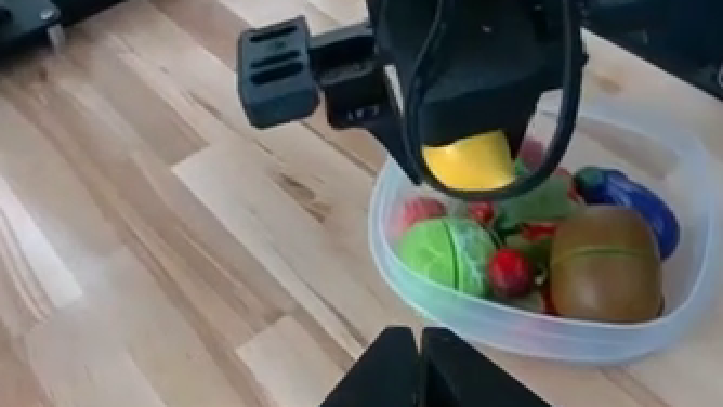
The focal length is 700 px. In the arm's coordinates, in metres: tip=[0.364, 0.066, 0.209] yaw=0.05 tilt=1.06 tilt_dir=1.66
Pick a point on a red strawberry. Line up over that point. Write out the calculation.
Red strawberry: pixel (511, 269)
Going straight down, the gripper lands: below the picture
Offset right in the picture ≈ 0.047 m
Offset up in the picture ≈ 0.158 m
Picture right, in the arm's axes = (cos(yaw), sin(yaw)) = (cos(0.05), sin(0.05)) = (0.999, 0.050)
Picture up, in the arm's axes = (-sin(yaw), cos(yaw)) = (-0.050, 0.999)
Move = offset right × picture right + offset up × picture up = 0.047 × (0.999, 0.050) + 0.158 × (-0.050, 0.999) = (0.039, 0.160) m
New position = tip + move = (0.364, 0.066) + (0.039, 0.160) = (0.403, 0.226) m
Length of the move = √(0.039² + 0.160²) = 0.165 m
Lined up before moving (within 0.02 m)? 0.165 ≥ 0.02, so no
